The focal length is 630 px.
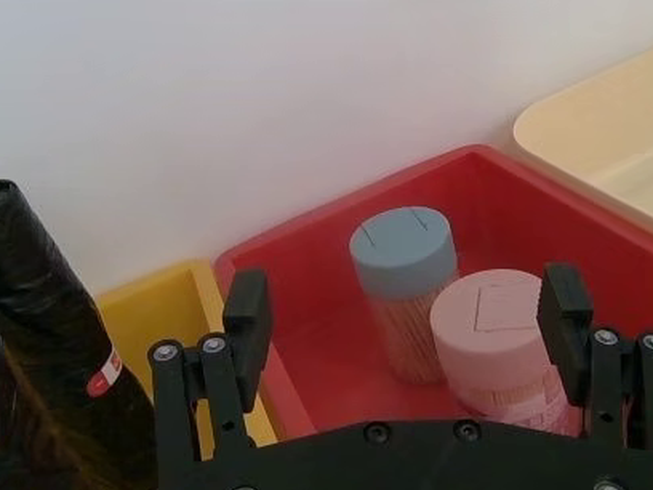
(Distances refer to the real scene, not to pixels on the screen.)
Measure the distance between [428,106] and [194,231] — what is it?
164 mm

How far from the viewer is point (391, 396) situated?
334 millimetres

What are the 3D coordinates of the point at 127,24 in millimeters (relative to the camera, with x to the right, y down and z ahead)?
(-97, -108, 316)

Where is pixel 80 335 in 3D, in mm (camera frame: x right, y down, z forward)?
(-105, 39, 282)

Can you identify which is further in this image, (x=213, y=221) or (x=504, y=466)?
(x=213, y=221)

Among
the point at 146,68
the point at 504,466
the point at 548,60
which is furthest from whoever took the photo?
the point at 548,60

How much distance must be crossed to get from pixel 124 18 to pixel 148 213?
10.0cm

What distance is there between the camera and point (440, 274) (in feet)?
0.98

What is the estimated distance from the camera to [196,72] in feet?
1.10

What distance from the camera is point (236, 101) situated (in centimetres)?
35.0

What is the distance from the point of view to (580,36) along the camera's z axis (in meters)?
0.42

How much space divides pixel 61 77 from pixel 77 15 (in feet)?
0.10

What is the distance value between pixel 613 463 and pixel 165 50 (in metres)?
0.29

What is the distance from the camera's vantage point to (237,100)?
350 millimetres

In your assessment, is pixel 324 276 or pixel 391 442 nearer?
pixel 391 442

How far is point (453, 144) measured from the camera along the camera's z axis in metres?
0.41

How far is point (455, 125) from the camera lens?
0.41 metres

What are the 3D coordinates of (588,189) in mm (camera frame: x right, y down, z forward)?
(133, -28, 309)

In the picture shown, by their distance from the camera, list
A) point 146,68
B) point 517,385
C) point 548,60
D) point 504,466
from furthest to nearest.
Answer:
1. point 548,60
2. point 146,68
3. point 517,385
4. point 504,466

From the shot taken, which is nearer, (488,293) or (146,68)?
(488,293)

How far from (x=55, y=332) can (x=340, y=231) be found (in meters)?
0.17

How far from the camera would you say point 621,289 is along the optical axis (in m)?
0.29

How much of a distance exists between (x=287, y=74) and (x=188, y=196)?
0.09 m
